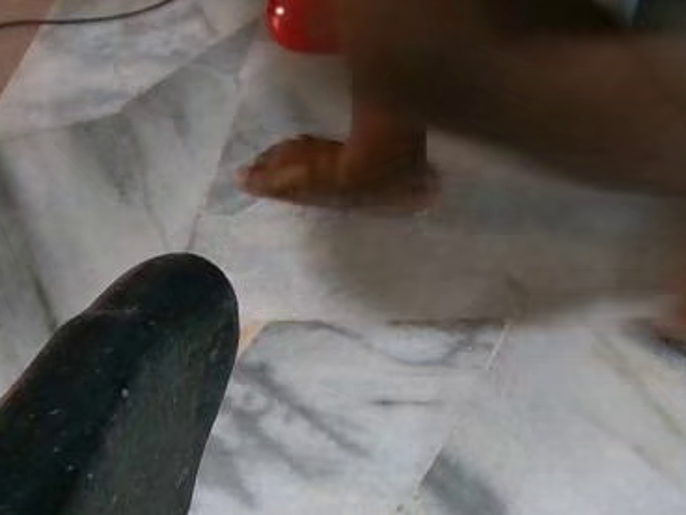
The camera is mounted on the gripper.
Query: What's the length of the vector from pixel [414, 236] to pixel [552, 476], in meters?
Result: approx. 0.314 m
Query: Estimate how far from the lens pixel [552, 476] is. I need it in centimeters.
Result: approx. 74.8 cm
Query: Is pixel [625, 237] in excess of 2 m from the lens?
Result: nope
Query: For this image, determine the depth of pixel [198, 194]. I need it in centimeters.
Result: approx. 94.4 cm
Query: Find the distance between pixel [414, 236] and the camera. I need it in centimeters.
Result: approx. 90.1 cm
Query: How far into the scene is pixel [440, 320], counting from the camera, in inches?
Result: approx. 33.3 in
